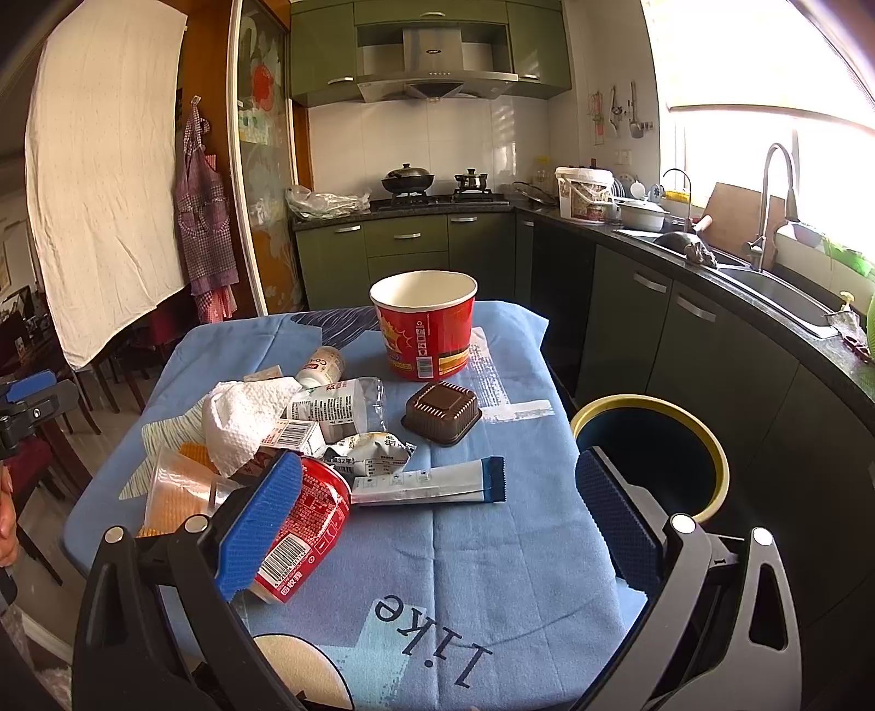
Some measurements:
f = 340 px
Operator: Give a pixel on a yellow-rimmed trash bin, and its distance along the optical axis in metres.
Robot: (651, 454), 0.425 m
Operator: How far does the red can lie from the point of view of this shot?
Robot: Estimated at 0.194 m.
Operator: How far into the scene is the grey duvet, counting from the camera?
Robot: I can't see the grey duvet here.
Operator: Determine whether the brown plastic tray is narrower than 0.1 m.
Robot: Yep
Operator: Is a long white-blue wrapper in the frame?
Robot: Yep
